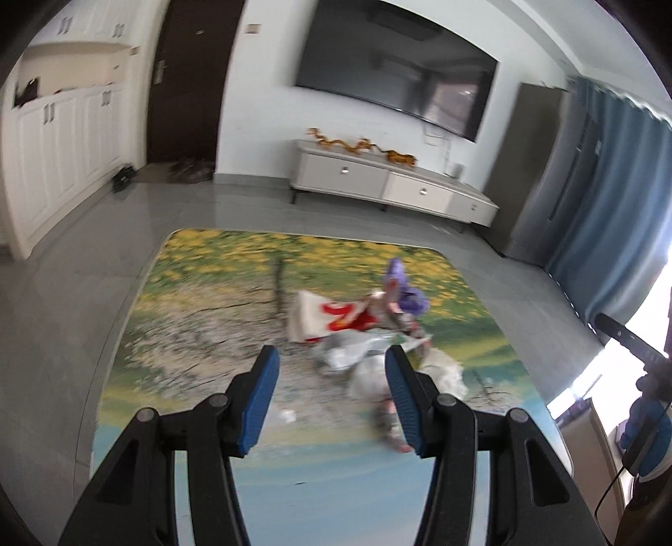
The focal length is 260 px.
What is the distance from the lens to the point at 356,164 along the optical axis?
157.5 cm

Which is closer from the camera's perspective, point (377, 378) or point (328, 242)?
point (377, 378)

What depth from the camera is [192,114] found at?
1.750 m

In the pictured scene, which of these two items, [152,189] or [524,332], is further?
[152,189]

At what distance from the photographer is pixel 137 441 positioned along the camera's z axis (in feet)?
0.159

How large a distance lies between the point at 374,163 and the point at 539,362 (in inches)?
63.48

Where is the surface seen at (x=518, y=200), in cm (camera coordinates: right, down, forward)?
(161.7, -71.8, 174.0)

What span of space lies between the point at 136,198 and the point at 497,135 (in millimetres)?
3101

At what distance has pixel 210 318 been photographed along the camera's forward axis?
0.293 m

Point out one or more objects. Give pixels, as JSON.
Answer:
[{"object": "purple wrapper", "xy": [404, 285]}]

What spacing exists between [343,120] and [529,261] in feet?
7.177

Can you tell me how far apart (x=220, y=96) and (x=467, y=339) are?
2.517 metres

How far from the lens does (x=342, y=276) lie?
1.377 ft

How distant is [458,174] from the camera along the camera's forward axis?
1994mm

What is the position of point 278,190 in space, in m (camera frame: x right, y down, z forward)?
(-0.405, -0.699, 1.827)

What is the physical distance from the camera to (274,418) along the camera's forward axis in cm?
22.0

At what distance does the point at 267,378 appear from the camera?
0.095 metres
